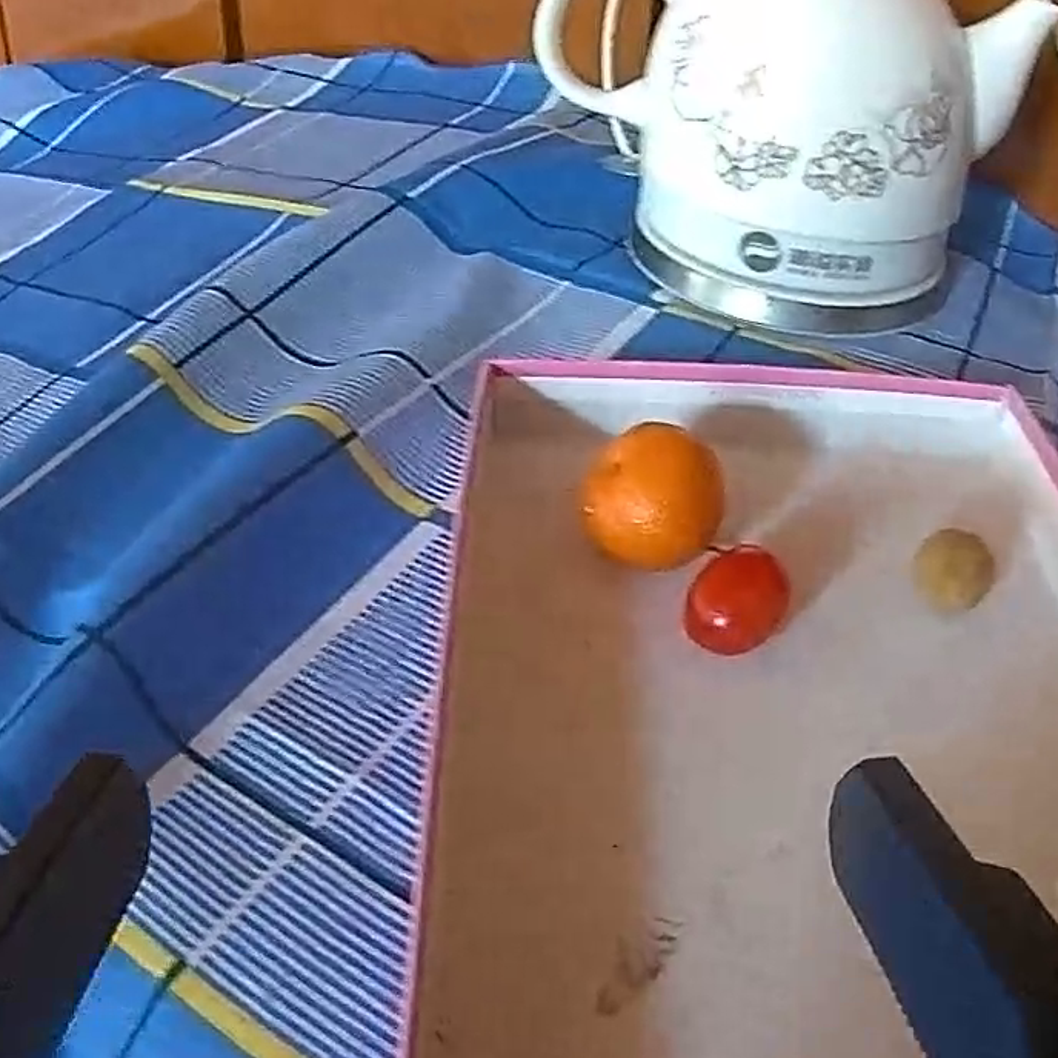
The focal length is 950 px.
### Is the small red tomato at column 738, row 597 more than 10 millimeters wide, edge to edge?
yes

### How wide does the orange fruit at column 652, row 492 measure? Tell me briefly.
39 millimeters

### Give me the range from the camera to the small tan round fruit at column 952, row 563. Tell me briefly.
Maybe 252 millimeters.

